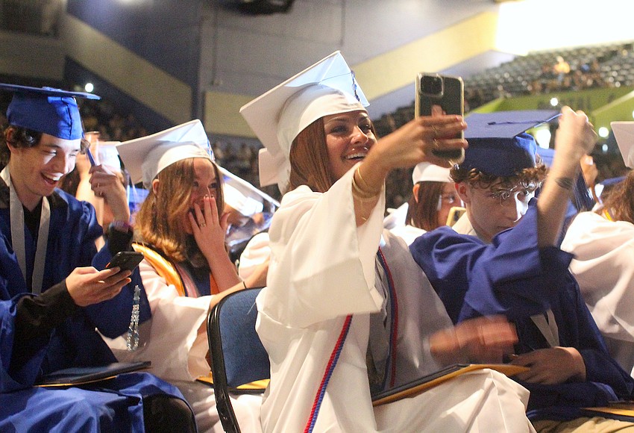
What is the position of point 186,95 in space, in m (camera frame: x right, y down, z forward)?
(-2.58, -2.39, 14.53)

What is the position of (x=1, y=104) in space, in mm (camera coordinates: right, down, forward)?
(-1162, -410, 2709)

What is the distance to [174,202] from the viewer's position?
3242mm

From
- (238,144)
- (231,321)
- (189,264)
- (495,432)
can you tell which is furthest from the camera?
(238,144)

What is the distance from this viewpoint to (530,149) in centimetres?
253

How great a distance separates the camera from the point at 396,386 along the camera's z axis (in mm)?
2035

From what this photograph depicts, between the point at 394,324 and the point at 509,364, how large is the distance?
13.8 inches

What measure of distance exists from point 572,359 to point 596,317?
38 centimetres

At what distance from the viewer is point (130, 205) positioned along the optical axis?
393 cm

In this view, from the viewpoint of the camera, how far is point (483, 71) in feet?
64.0

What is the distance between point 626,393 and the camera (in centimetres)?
236

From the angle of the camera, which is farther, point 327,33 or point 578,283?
point 327,33

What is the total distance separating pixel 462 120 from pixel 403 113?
615 inches

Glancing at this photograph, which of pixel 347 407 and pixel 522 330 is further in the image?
pixel 522 330

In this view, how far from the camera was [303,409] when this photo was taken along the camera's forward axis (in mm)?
1797

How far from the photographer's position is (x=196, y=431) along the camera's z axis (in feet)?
7.73

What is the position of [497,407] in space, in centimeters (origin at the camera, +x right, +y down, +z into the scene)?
(42, 44, 171)

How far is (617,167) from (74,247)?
6895 millimetres

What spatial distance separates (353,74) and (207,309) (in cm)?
100

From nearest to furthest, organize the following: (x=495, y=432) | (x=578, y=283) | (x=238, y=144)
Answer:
(x=495, y=432) → (x=578, y=283) → (x=238, y=144)

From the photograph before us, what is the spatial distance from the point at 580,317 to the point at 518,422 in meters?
0.80

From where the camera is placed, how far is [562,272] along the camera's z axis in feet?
6.48

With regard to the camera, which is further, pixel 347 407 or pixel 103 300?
pixel 103 300
